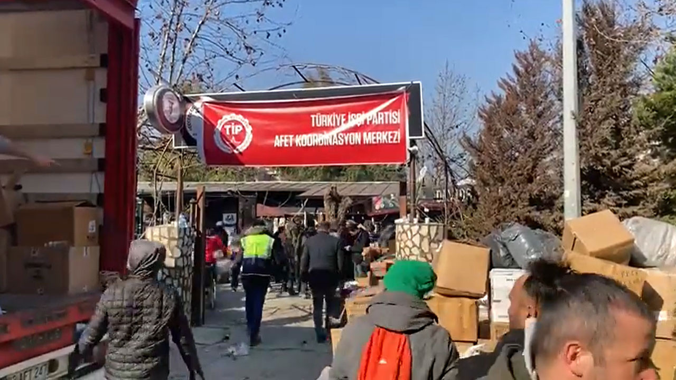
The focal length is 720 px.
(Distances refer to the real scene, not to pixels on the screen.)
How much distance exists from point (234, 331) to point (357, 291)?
117 inches

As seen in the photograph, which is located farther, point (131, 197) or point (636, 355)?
point (131, 197)

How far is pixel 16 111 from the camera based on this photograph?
545 cm

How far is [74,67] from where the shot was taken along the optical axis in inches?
203

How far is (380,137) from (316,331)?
281cm

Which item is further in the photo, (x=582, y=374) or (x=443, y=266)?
(x=443, y=266)

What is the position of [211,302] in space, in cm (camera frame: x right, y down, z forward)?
(-203, 180, 1164)

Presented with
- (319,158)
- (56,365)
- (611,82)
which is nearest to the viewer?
(56,365)

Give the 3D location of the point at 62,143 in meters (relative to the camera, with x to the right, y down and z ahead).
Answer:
(-1.99, -0.34, 5.24)

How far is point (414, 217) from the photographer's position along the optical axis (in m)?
10.7

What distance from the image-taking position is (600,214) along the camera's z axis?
19.1 ft

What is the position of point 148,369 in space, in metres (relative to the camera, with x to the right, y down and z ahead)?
(-1.01, 0.96, 3.87)

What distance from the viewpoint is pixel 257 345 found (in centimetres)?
887

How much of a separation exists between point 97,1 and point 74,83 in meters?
1.05

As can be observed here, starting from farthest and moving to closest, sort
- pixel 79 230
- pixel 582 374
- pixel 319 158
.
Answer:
pixel 319 158, pixel 79 230, pixel 582 374

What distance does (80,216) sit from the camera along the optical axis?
15.7 ft

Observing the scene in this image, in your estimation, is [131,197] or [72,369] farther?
[131,197]

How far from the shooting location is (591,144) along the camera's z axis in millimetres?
12328

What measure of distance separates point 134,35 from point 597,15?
1006 cm

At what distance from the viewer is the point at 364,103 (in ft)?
26.5

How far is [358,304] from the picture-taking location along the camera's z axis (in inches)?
227

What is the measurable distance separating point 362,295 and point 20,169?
2.85m

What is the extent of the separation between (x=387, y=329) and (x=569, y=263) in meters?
2.42
